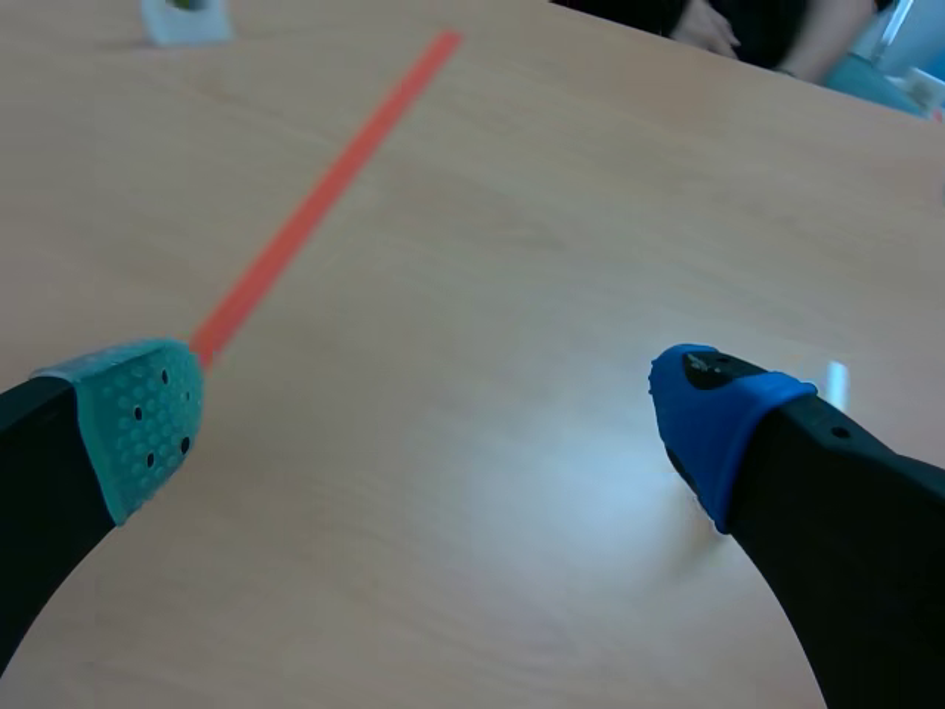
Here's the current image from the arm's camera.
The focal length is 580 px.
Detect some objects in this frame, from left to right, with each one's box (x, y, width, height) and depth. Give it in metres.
1. red tape strip: [189, 31, 272, 340], 0.353 m
2. white marker: [824, 360, 25, 52], 0.369 m

